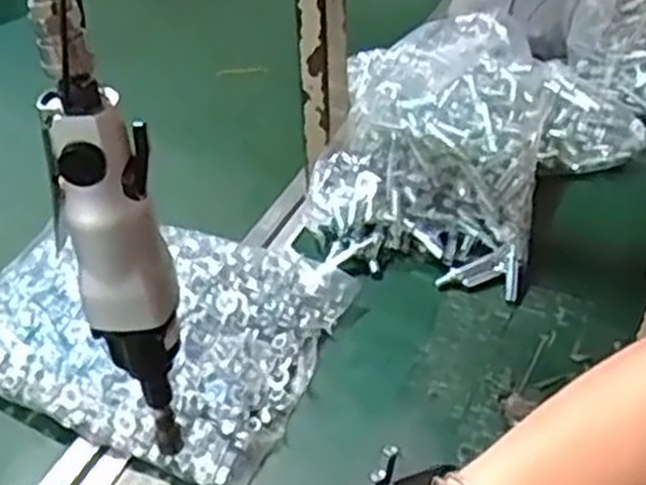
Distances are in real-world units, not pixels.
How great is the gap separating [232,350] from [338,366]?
0.079m

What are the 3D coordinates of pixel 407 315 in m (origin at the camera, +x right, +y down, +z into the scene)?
(0.065, 0.056, 0.657)

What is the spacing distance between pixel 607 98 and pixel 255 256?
40.3 centimetres

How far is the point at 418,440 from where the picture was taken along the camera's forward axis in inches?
22.50

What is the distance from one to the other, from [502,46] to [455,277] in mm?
251

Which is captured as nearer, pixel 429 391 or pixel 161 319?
pixel 161 319

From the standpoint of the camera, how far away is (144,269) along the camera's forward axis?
1.442 feet

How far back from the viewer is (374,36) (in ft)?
4.746

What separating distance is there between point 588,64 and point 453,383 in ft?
1.303

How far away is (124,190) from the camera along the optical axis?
16.43 inches

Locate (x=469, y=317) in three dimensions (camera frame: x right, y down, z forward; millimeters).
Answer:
(110, 56, 649)

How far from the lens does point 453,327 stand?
64.6 centimetres

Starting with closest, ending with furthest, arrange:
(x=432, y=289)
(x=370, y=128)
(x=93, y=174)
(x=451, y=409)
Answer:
(x=93, y=174)
(x=451, y=409)
(x=432, y=289)
(x=370, y=128)

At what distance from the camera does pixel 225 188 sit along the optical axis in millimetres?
839

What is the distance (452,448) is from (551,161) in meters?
0.311

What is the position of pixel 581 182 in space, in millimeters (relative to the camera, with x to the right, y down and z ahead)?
(232, -55, 773)

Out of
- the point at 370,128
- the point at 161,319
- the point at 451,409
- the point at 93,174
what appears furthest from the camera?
the point at 370,128

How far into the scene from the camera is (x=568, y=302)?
66.3 centimetres

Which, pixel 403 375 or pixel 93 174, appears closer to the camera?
pixel 93 174

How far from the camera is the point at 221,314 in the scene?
610 millimetres

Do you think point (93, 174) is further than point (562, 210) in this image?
No

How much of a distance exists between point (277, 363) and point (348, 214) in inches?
5.72

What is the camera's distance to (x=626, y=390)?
1.342ft
